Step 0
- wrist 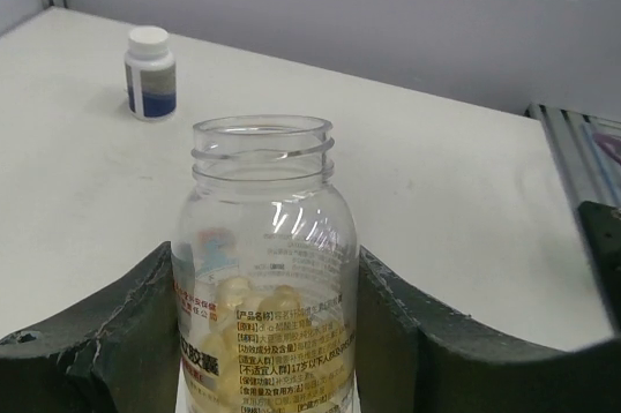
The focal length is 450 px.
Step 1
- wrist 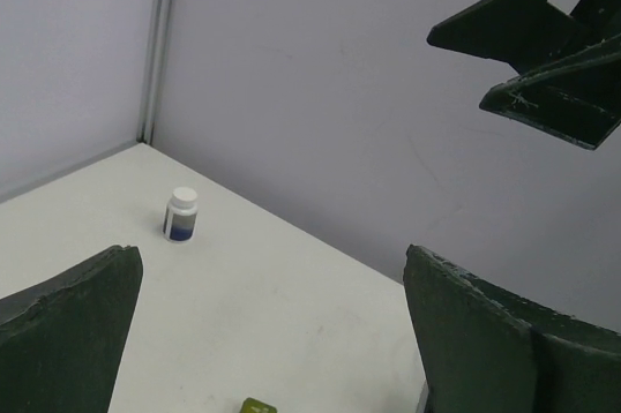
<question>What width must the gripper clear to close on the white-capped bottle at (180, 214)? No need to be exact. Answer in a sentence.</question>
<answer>The real-world width of the white-capped bottle at (180, 214) is close to 2 inches.</answer>
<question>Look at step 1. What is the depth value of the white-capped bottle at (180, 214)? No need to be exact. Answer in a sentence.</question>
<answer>Relative to the camera, the white-capped bottle at (180, 214) sits at a depth of 29 inches.</answer>
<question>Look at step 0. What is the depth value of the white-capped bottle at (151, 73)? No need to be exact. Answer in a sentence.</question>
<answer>The camera's distance to the white-capped bottle at (151, 73) comes out to 18 inches.</answer>
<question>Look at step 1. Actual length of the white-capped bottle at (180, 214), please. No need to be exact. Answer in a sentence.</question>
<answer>The estimate for the length of the white-capped bottle at (180, 214) is 4 inches.</answer>
